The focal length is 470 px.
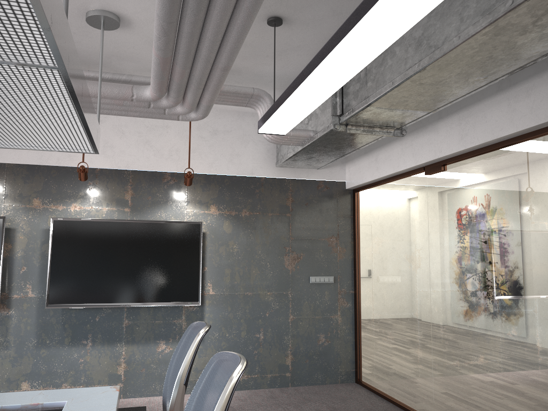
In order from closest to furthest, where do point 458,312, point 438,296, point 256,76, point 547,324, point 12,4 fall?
1. point 12,4
2. point 547,324
3. point 458,312
4. point 438,296
5. point 256,76

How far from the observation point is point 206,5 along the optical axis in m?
2.44

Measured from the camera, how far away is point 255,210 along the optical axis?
582cm

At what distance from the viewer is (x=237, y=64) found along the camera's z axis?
14.7 ft

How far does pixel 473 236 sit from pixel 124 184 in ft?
12.2

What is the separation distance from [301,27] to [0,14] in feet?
8.51

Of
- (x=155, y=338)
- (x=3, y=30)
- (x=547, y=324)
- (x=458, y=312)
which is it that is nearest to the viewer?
(x=3, y=30)

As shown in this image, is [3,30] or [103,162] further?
[103,162]

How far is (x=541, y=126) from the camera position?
324 cm

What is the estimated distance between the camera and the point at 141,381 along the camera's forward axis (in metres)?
5.26

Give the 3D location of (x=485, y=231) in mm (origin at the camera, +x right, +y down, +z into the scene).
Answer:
(1704, 214, 3832)

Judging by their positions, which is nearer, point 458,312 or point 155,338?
point 458,312

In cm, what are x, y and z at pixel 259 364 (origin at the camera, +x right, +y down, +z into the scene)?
(-17, 189, 563)

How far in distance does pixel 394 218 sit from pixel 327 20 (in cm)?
240

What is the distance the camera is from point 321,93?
2.66 meters

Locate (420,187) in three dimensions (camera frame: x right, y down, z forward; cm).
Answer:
(147, -18, 474)

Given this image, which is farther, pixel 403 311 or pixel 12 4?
pixel 403 311

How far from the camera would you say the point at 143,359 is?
5.29 metres

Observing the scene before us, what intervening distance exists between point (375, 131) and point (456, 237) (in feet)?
3.85

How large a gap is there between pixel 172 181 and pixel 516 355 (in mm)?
3893

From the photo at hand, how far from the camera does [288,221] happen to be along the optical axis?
5.92 m

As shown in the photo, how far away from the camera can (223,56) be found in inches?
119

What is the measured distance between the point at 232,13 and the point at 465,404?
11.7ft
